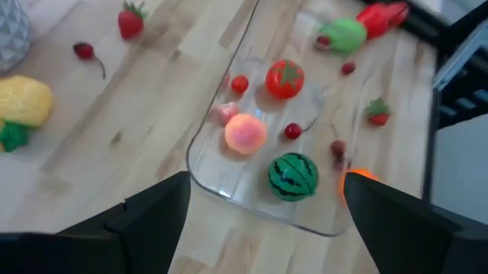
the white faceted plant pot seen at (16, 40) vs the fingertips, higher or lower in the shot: higher
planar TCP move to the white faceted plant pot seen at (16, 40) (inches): left 10.6 / up 2.6
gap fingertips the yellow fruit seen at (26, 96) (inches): 10.9
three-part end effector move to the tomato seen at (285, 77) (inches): right 1.7 / up 0.8 / forward 9.9
